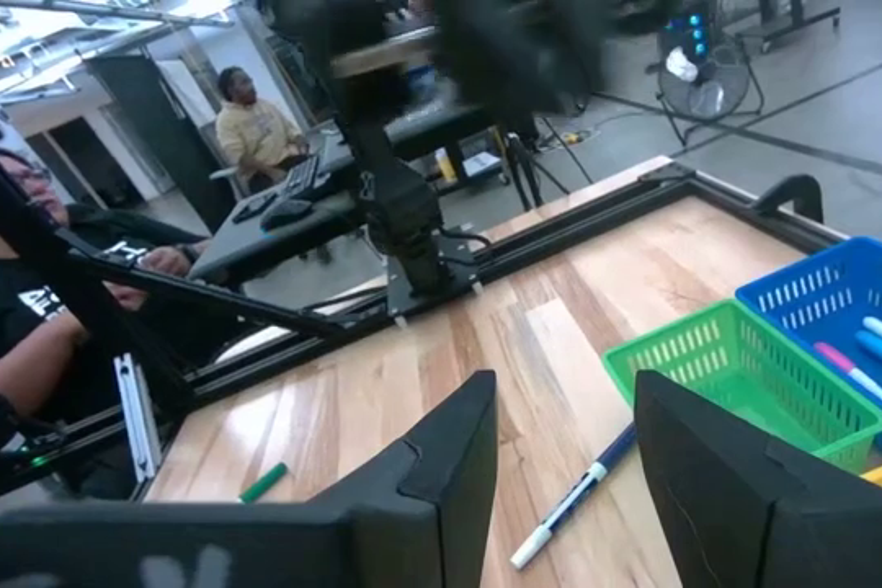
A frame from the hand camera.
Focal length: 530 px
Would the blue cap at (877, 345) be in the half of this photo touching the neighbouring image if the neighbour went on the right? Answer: yes
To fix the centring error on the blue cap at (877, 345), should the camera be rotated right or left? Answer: right
